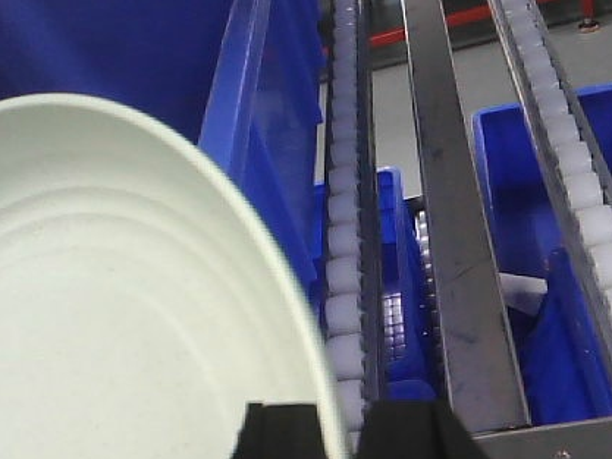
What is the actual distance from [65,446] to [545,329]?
657 mm

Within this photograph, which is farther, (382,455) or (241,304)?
(241,304)

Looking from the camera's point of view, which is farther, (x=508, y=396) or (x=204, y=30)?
(x=204, y=30)

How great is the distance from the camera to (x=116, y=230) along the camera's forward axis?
7.47 inches

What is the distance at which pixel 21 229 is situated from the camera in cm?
20.6

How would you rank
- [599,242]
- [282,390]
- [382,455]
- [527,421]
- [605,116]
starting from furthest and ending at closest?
[605,116] > [599,242] > [527,421] > [282,390] > [382,455]

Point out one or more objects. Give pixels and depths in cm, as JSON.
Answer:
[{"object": "rollers", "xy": [599, 241], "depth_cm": 44.9}, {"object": "green plate", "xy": [72, 396], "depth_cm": 19.3}]

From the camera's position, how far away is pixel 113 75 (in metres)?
0.729

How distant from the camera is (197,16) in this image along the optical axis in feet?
2.251

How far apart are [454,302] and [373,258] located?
12.3 cm

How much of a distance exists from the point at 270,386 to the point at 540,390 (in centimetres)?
69.2

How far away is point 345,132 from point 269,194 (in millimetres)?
238

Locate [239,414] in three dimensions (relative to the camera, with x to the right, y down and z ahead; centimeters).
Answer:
(-1.5, 4.2, 16.6)

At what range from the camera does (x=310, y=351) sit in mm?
121

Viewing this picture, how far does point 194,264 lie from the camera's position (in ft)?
0.572

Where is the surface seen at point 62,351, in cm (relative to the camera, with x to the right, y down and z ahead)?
(-6.4, 3.2, 19.7)

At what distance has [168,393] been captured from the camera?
180 mm

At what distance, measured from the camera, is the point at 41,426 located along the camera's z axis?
195 mm
